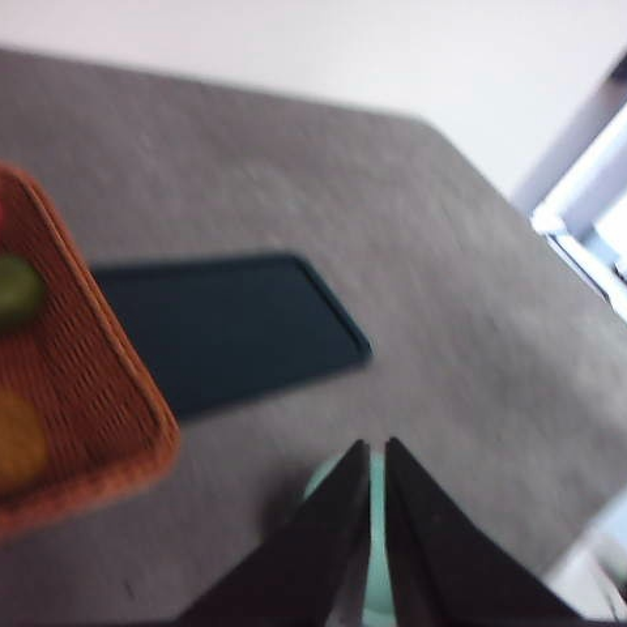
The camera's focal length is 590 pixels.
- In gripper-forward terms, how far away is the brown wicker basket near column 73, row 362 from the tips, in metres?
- Roughly 0.259 m ahead of the tips.
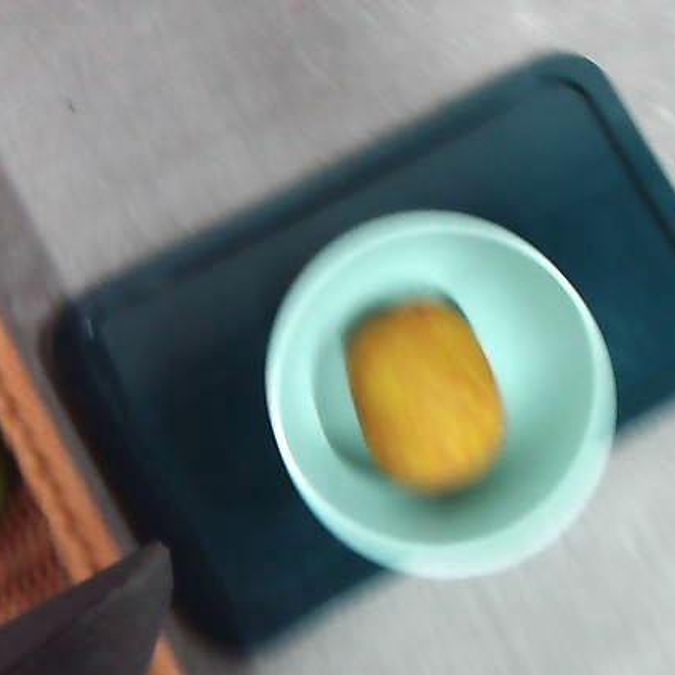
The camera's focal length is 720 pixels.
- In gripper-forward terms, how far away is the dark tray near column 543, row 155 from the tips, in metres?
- Roughly 0.244 m ahead of the tips.
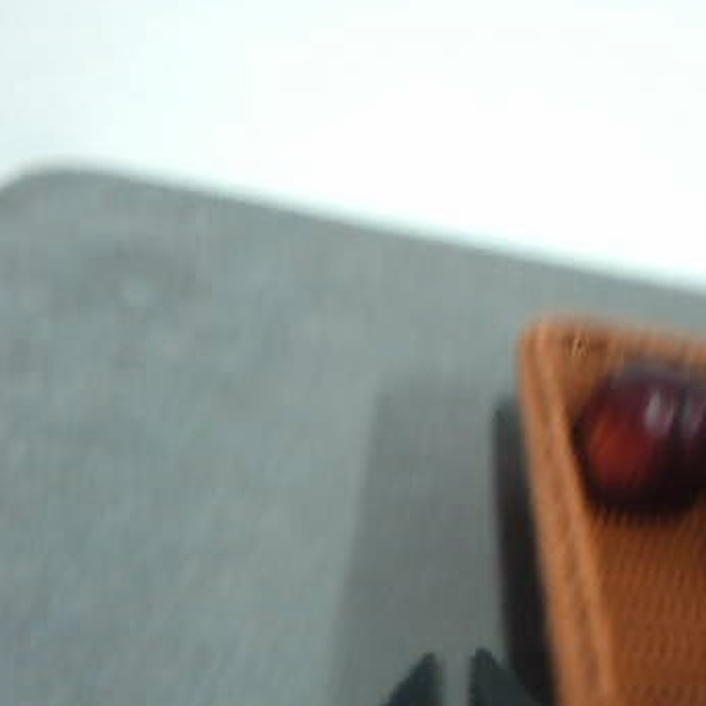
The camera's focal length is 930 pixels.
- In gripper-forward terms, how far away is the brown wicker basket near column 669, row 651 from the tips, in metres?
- Roughly 0.183 m ahead of the tips.
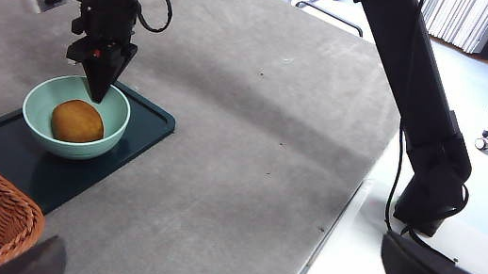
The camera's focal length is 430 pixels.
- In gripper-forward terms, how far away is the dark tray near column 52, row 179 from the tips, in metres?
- Roughly 0.354 m ahead of the tips.
